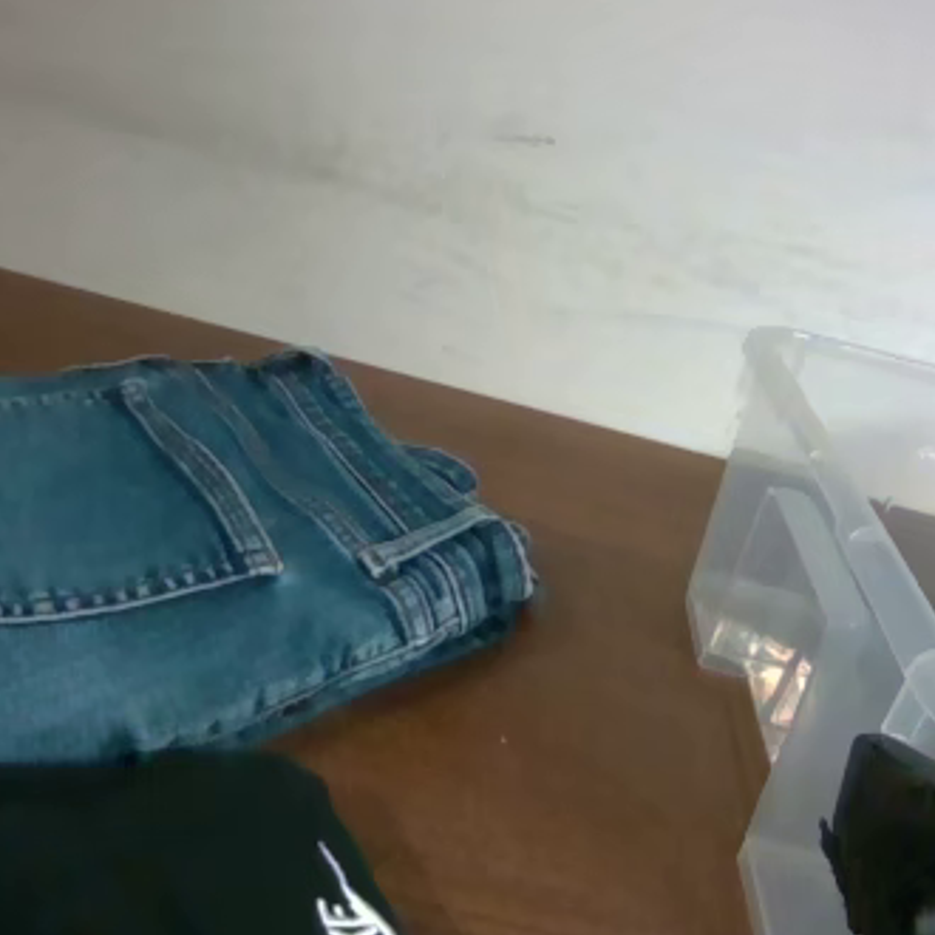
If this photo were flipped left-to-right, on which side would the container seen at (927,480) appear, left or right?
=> left
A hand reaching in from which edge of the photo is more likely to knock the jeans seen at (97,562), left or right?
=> left
